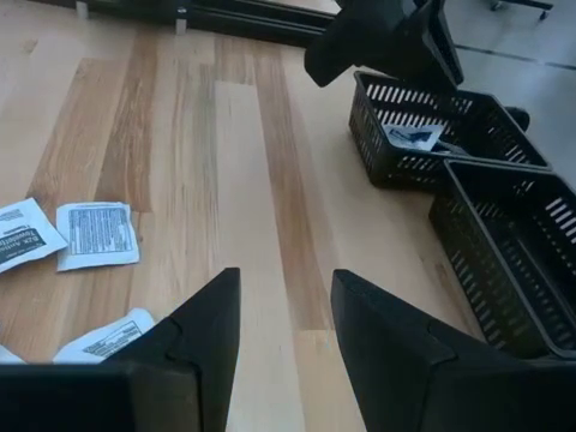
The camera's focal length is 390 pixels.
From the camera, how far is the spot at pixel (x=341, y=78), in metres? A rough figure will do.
I'd estimate 0.47 m.

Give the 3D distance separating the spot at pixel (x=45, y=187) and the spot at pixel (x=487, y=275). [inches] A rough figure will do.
approx 12 in

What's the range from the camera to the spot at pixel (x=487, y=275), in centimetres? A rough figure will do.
I'd estimate 27 cm.

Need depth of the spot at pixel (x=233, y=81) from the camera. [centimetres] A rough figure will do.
About 41 cm from the camera.

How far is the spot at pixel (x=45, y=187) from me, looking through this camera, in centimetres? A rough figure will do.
Looks like 25 cm.

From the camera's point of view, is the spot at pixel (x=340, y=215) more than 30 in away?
No.

